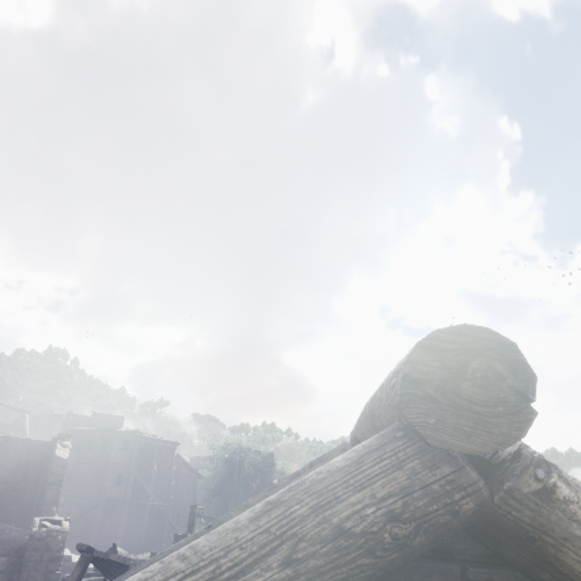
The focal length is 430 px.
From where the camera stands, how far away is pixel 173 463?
39784mm

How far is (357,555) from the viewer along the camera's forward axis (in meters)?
1.40

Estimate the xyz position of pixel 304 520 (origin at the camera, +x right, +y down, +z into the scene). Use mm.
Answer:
(46, 801, 1448)

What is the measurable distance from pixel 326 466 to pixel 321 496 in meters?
0.18

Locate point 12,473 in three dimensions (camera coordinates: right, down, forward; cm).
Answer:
(-2089, 1394, 3040)

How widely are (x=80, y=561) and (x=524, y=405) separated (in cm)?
770

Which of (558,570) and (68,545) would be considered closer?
(558,570)

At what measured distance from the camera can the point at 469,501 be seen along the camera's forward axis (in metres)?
1.47

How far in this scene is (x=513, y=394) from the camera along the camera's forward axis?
4.87 feet

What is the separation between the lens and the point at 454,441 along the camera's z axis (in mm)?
1461

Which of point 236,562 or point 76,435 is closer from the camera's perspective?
point 236,562

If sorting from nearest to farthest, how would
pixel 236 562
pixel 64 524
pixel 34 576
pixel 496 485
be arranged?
pixel 236 562
pixel 496 485
pixel 34 576
pixel 64 524

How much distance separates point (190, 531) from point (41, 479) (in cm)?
1281

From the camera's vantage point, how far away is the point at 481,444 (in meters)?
1.45

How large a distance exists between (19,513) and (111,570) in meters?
22.3

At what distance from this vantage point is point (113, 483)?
3449cm

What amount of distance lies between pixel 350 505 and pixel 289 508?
211mm

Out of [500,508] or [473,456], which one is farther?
[473,456]

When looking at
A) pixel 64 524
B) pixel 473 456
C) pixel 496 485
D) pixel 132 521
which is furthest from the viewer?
pixel 132 521

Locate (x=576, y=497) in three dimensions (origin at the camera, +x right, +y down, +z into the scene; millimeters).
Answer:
(955, 710, 1490)

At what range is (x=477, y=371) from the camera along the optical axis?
1.52 metres

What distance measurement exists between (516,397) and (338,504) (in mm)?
696

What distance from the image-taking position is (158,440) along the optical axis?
38.8m
